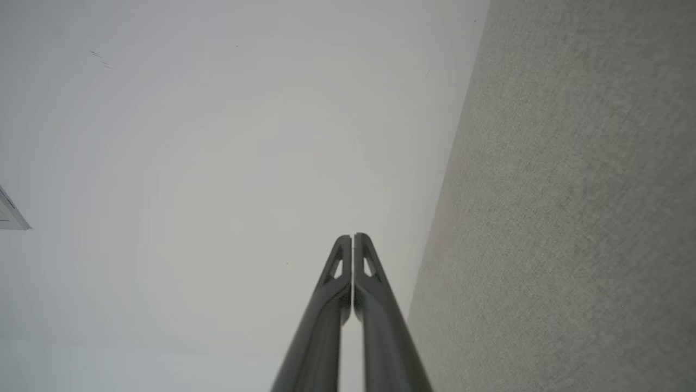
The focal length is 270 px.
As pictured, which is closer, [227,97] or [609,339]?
[609,339]

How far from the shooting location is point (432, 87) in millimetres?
511

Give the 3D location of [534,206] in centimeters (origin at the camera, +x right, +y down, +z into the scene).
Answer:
(13.3, 0.8, 19.1)

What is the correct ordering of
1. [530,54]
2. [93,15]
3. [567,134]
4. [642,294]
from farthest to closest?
[93,15]
[530,54]
[567,134]
[642,294]

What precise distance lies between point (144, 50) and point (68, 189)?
0.322m

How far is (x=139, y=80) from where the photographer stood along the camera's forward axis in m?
0.431

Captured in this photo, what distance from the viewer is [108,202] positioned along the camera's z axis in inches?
20.58

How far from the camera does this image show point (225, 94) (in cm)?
46.3

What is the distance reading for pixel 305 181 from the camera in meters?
0.546

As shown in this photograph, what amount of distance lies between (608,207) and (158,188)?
0.637 m

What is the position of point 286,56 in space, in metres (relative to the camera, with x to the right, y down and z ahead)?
(-0.105, -0.237, 0.456)

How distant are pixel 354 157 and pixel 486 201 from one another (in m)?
0.321

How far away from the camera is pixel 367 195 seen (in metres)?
0.577

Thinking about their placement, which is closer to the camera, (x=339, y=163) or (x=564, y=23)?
(x=564, y=23)

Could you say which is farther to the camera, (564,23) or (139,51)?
(139,51)

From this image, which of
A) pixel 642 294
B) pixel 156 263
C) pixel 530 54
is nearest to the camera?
pixel 642 294

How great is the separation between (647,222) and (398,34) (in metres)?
0.463

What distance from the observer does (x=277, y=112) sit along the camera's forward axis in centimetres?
48.9

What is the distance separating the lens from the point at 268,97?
1.563 feet

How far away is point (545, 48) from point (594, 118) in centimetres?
7.9

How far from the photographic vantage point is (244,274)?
0.639 metres

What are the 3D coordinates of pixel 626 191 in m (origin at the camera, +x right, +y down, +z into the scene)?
(0.135, -0.002, 0.126)

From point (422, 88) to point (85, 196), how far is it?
27.20 inches
